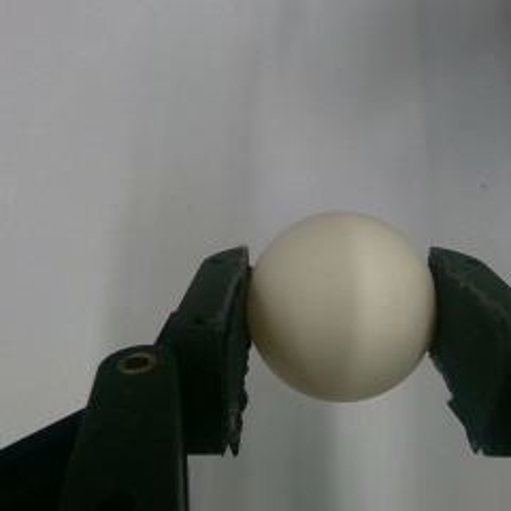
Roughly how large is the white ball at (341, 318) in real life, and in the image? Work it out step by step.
Real size ≈ 3.4 cm
Opposite edges: (341, 213), (341, 401)
Apparent size = 401 - 213 = 188 px
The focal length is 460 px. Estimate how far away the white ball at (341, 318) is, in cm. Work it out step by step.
Depth = focal length * real size / apparent size = 460 * 3.4 / 188 = 8.3 cm
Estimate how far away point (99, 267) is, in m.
0.227
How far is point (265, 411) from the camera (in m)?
0.196
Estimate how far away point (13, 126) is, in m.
0.259
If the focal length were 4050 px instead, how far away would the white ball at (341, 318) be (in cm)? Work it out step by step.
Depth = focal length * real size / apparent size = 4050 * 3.4 / 188 = 73.2 cm
